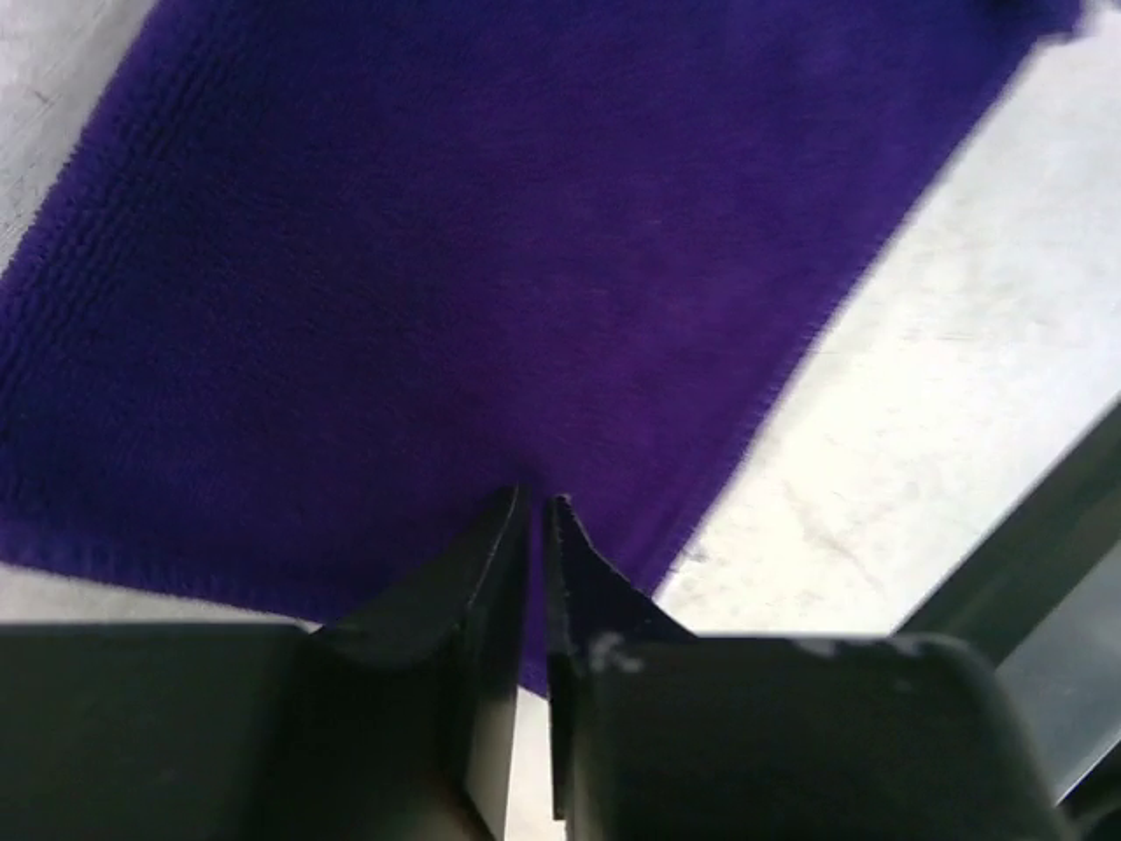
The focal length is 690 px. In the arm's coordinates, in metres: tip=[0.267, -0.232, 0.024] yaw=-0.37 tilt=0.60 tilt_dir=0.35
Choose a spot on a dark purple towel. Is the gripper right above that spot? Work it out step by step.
Dark purple towel: pixel (368, 263)
Where the gripper would land: (522, 493)
Offset right in the image ≈ -0.027 m
Offset up in the image ≈ 0.056 m
Image right, in the arm's axes = (cos(yaw), sin(yaw)) = (cos(-0.37), sin(-0.37)) = (0.932, -0.362)
Image up, in the arm's axes = (-sin(yaw), cos(yaw)) = (0.362, 0.932)
Move = offset right × image right + offset up × image up = -0.027 × (0.932, -0.362) + 0.056 × (0.362, 0.932) = (-0.005, 0.062) m
Goal = tip + move = (0.267, -0.232) + (-0.005, 0.062) = (0.262, -0.170) m
Distance to move = √((-0.005)² + 0.062²) = 0.062 m
Lined up (within 0.02 m)? 0.062 ≥ 0.02, so no
